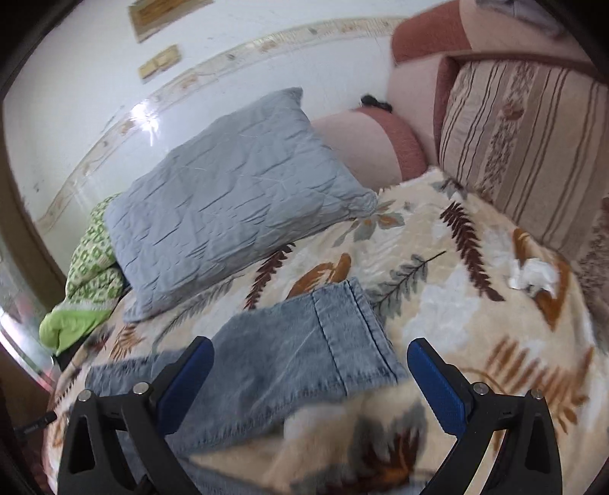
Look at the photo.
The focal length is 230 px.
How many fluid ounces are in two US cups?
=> Two US cups hold 16 US fluid ounces.
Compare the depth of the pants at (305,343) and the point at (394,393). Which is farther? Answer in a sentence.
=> That would be the pants at (305,343).
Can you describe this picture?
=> A gripper reaches toward a bed or sofa with a patterned cover, where some denim clothing lies in front of several pillows and cushions.
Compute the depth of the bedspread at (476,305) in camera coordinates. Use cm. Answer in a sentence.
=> Its depth is about 22.4 centimetres.
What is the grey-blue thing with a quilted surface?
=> It is a pillow.
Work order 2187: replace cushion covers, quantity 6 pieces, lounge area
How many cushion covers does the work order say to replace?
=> The work order says to replace 6 pieces.
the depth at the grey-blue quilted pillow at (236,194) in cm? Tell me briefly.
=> Approximately 42.7 centimetres.
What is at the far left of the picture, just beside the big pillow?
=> A bright green and white patterned cloth
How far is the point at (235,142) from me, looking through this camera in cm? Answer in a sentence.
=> It's roughly 44.0 centimetres from the lens.
